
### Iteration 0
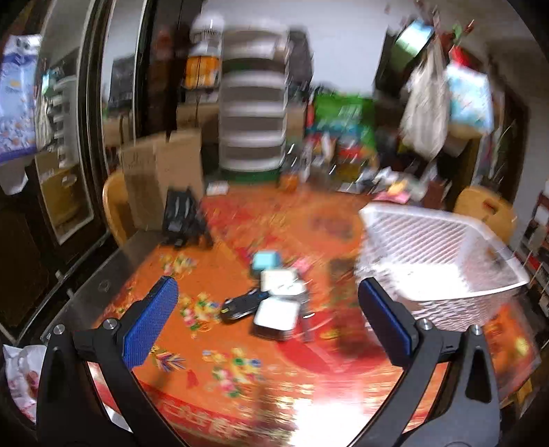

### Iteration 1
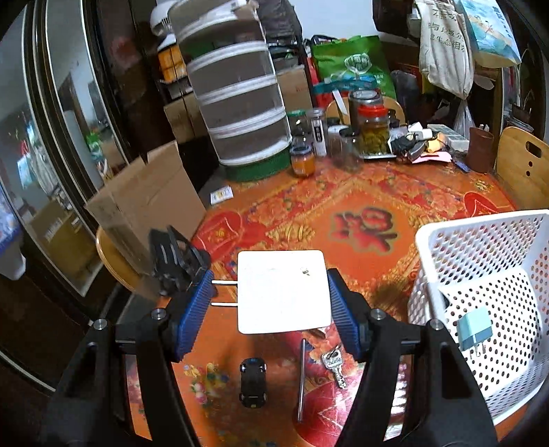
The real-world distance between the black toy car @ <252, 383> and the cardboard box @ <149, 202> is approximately thirty-five centimetres.
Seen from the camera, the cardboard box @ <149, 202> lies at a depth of thirty-five centimetres.
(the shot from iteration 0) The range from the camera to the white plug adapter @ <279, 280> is thirty-two centimetres.
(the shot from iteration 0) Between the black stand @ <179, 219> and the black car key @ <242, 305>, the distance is twenty-four centimetres.
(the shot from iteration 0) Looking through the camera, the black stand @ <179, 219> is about forty-two centimetres away.
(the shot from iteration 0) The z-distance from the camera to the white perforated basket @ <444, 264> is thirty-six centimetres.
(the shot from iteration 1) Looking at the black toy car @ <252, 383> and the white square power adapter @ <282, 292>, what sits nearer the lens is the white square power adapter.
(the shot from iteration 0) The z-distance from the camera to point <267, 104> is sixty-four centimetres.
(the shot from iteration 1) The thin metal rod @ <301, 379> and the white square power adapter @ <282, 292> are nineteen centimetres apart.
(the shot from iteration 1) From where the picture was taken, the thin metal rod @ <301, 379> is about twenty-one centimetres away.
